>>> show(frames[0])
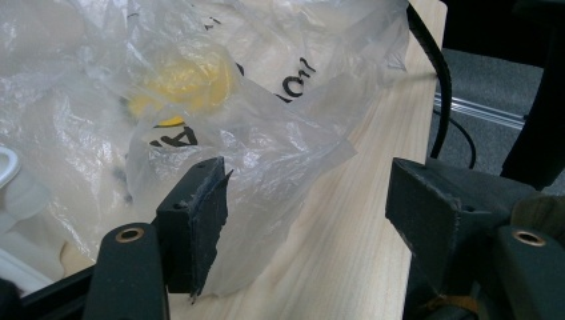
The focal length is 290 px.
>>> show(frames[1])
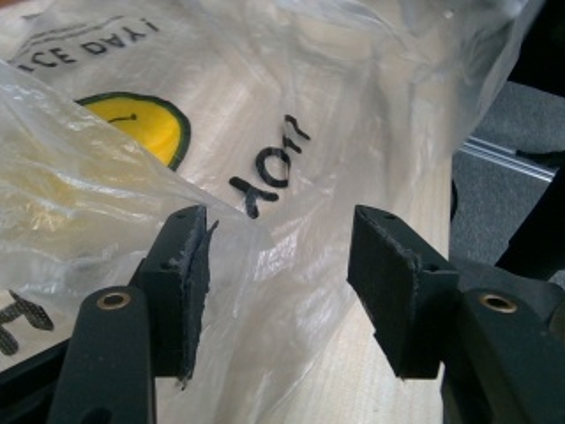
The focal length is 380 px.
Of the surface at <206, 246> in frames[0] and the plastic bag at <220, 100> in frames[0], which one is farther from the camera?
plastic bag at <220, 100> in frames[0]
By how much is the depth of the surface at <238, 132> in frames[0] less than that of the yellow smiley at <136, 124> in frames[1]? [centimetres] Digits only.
5.8
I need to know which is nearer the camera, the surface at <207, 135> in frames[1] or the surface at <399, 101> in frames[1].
surface at <207, 135> in frames[1]
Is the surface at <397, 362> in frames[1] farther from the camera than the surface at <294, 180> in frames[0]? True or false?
False
